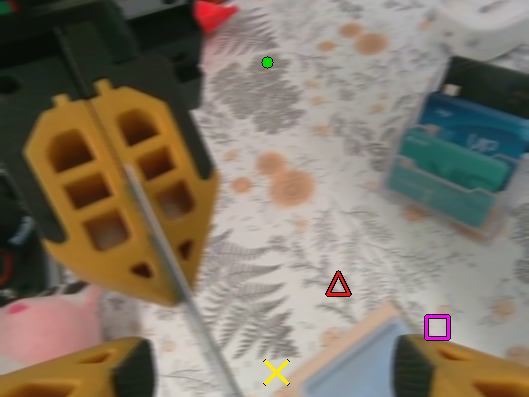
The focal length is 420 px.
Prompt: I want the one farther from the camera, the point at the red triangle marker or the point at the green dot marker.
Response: the point at the green dot marker

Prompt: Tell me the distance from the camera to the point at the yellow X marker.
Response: 33 centimetres

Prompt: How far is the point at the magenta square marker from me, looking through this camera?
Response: 31 centimetres

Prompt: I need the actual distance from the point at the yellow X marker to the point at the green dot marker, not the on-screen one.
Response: 38 centimetres

